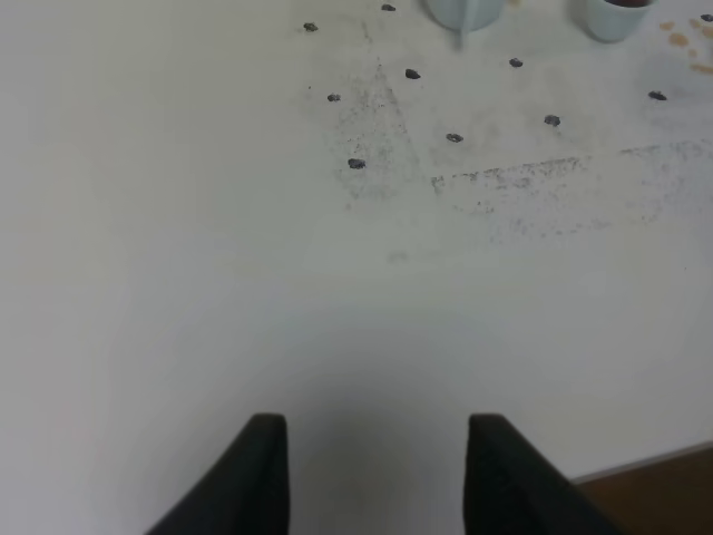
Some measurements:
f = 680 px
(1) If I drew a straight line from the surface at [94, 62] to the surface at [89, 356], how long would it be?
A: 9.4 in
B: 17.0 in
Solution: A
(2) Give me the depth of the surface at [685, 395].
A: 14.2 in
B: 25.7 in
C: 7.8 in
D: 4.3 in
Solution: A
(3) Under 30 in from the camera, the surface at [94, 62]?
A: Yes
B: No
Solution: A
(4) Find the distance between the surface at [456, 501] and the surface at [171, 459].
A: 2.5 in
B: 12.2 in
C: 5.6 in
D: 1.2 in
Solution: C
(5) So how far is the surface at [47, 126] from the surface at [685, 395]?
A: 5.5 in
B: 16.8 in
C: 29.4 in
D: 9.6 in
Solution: B
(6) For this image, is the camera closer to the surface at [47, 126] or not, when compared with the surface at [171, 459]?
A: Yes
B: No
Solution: B
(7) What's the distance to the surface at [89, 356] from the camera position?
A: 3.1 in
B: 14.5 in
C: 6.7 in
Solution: B
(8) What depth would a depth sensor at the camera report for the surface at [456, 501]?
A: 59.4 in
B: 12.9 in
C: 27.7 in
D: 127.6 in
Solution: B
